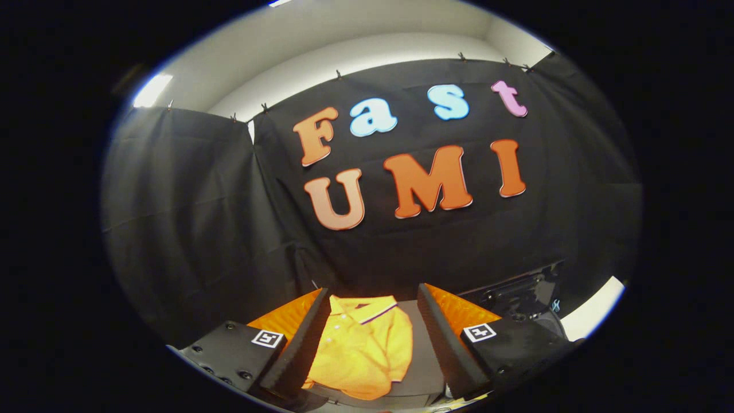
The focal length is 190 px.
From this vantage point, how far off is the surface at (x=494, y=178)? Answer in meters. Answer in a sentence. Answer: In camera coordinates, the surface at (x=494, y=178) has a depth of 0.75 m.
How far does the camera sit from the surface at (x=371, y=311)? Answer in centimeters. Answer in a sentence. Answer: The depth of the surface at (x=371, y=311) is 42 cm.
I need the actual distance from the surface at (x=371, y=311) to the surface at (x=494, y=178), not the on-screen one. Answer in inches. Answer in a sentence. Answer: From the surface at (x=371, y=311) to the surface at (x=494, y=178) it is 33 in.
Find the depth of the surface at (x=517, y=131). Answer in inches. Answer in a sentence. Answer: The z-distance from the camera to the surface at (x=517, y=131) is 26 in.
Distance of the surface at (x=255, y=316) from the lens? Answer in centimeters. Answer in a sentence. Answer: The distance from the camera to the surface at (x=255, y=316) is 63 cm.
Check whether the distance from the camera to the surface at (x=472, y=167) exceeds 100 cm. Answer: Nope.
